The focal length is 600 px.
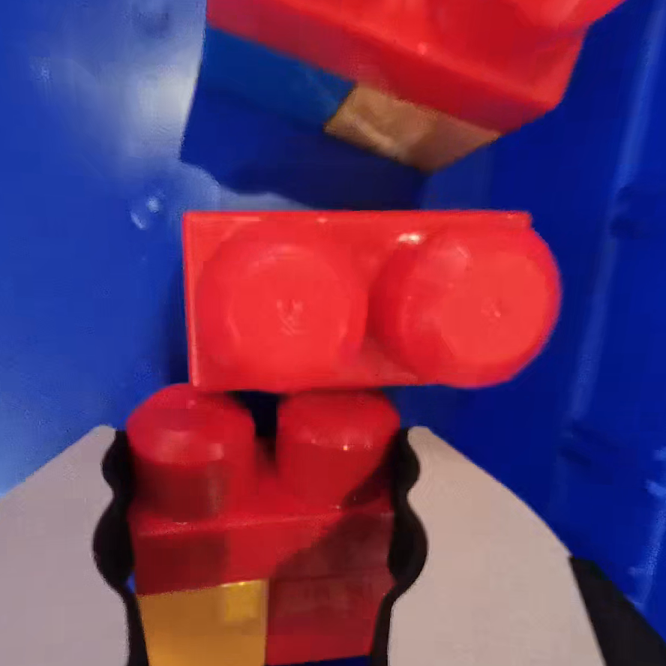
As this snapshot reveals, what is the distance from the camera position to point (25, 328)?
0.516 ft

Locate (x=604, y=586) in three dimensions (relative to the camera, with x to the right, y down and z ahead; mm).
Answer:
(38, 37, 84)

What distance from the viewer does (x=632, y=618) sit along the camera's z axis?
3.08 inches

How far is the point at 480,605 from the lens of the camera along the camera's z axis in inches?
3.06

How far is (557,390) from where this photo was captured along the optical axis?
0.477 feet

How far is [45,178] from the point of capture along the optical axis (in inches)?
6.18

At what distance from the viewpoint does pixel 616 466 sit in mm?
127

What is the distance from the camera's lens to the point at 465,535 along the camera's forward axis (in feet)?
0.30

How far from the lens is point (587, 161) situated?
0.15 meters

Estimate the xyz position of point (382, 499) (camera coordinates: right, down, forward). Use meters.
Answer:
(0.010, 0.037, 0.126)

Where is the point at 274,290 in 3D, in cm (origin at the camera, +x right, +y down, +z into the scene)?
(-0.9, -0.5, 9.4)

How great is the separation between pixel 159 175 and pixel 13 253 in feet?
0.14

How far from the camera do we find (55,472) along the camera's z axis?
0.10 m
